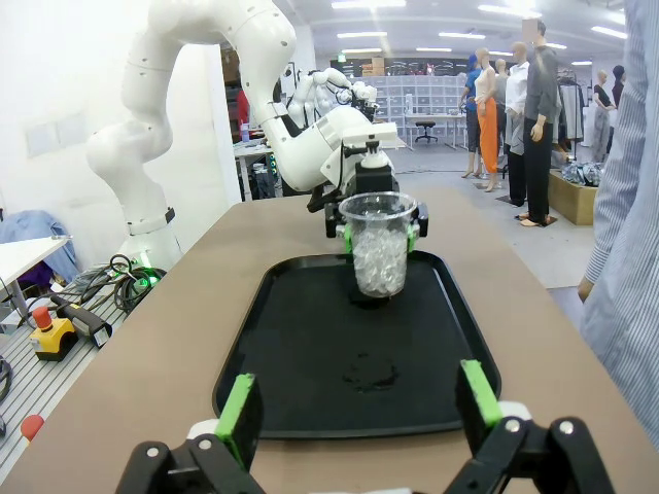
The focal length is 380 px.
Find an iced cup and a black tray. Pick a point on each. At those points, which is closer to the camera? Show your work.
Iced cup: pixel (385, 232), depth ≈ 39.4 cm
Black tray: pixel (346, 365), depth ≈ 35.0 cm
Depths: 35.0 < 39.4
Closer to the camera: black tray
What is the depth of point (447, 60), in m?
5.095
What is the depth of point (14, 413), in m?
0.445
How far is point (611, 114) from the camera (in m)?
3.629
